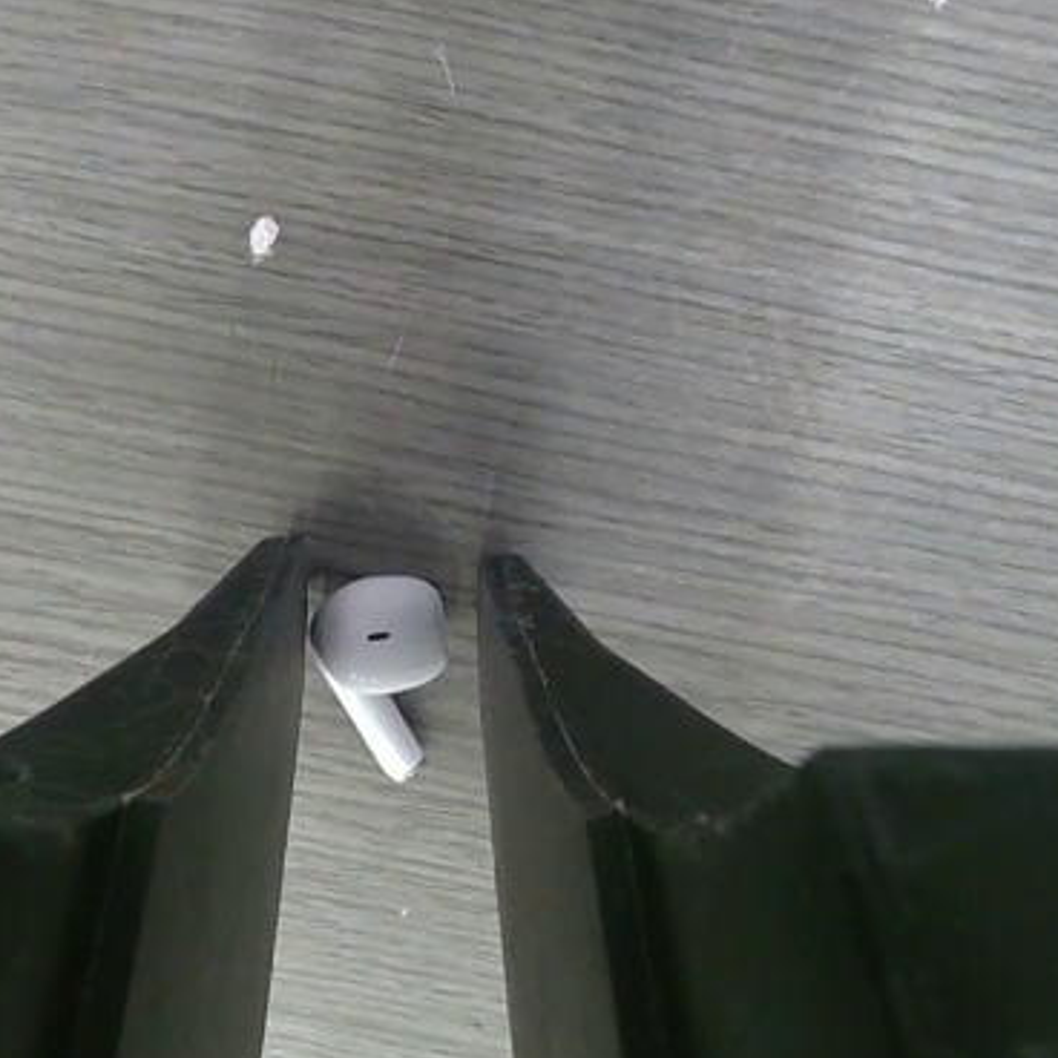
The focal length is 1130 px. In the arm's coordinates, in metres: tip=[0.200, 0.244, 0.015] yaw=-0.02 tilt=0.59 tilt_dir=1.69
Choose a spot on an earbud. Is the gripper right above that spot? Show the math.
Earbud: pixel (380, 631)
Where the gripper would land: (385, 585)
Gap right in the picture ≈ -0.001 m
Gap up in the picture ≈ -0.004 m
Picture right, in the arm's axes = (cos(yaw), sin(yaw)) = (cos(-0.02), sin(-0.02)) = (1.000, -0.020)
Picture up, in the arm's axes = (-sin(yaw), cos(yaw)) = (0.020, 1.000)
Move = gap right · picture right + gap up · picture up = -0.001 · (1.000, -0.020) + (-0.004) · (0.020, 1.000) = (-0.001, -0.004) m
Target = tip + move = (0.200, 0.244) + (-0.001, -0.004) = (0.199, 0.240) m
Distance to move = √((-0.001)² + (-0.004)²) = 0.004 m
Lined up (within 0.02 m)? 0.004 < 0.02, so yes
